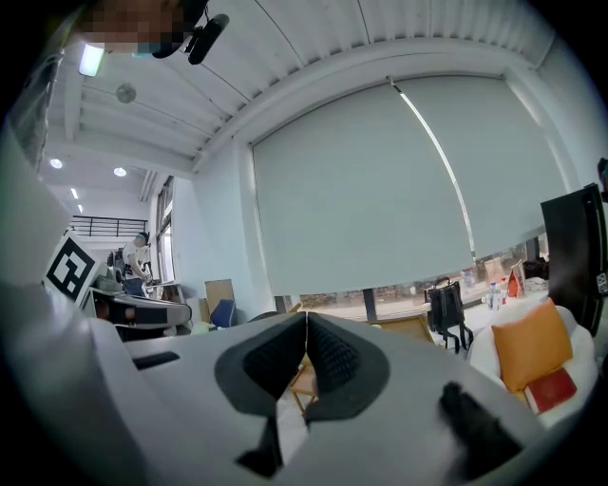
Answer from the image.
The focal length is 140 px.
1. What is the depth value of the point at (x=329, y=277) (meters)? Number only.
1.15
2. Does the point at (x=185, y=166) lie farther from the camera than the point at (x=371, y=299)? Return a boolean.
true
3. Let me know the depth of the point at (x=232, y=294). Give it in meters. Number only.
1.41
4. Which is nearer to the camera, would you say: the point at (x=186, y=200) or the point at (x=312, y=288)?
point at (x=312, y=288)
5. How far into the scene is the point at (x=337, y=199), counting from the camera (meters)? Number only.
1.13
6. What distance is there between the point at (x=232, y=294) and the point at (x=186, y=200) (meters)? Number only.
1.98
